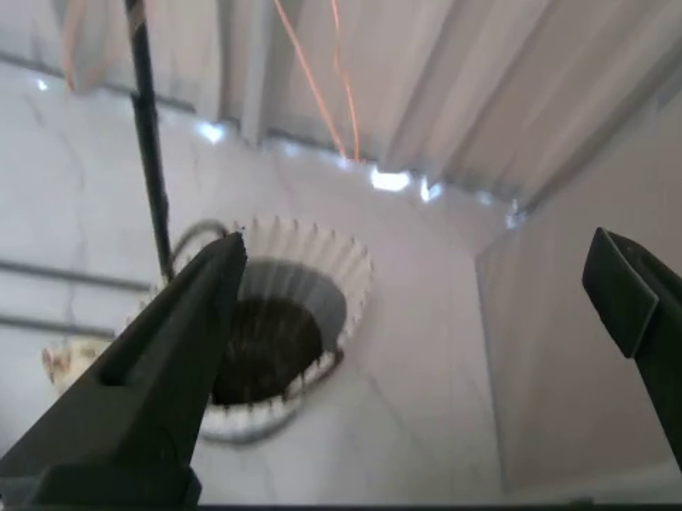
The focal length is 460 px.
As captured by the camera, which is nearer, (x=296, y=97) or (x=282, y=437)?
(x=282, y=437)

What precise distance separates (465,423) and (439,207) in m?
0.780

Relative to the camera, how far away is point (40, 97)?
1.531 meters

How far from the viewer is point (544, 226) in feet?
4.438

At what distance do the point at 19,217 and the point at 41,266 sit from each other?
171 millimetres

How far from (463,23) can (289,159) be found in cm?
72.7

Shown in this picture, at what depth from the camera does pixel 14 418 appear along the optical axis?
106.9cm

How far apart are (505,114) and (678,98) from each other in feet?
1.713

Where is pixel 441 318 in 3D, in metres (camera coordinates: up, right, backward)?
(-0.204, 0.324, -1.468)

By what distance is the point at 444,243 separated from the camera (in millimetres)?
1631

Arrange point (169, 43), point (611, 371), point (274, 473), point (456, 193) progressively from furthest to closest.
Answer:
point (456, 193)
point (169, 43)
point (274, 473)
point (611, 371)

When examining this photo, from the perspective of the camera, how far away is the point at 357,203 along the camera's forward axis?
1625 millimetres

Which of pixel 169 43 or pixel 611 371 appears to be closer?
pixel 611 371

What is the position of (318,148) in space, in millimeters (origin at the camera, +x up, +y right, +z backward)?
(390, -77, -1692)

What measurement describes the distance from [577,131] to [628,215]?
50.1 centimetres

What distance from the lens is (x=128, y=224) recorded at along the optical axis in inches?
54.27

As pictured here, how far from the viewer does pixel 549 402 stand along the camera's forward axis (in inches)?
45.17

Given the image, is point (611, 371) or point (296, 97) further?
point (296, 97)

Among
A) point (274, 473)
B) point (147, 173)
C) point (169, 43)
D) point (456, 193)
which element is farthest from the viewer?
point (456, 193)

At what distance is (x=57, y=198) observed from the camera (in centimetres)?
137.2

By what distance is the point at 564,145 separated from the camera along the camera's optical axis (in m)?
1.514

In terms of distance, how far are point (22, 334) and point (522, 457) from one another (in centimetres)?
129.1

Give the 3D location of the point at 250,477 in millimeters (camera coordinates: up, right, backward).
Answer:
(-527, -212, -1108)
